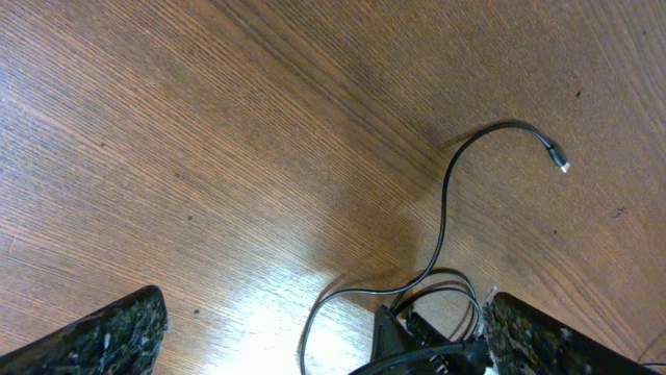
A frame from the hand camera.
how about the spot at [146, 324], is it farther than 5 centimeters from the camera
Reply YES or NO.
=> YES
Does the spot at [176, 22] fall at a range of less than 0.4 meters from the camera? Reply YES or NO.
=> YES
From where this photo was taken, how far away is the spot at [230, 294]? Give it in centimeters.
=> About 26 centimeters.
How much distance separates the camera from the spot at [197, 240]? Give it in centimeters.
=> Maybe 24 centimeters.
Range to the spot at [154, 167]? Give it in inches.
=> 8 inches from the camera.
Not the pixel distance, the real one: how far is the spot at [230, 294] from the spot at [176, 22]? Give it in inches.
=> Looks like 7 inches.
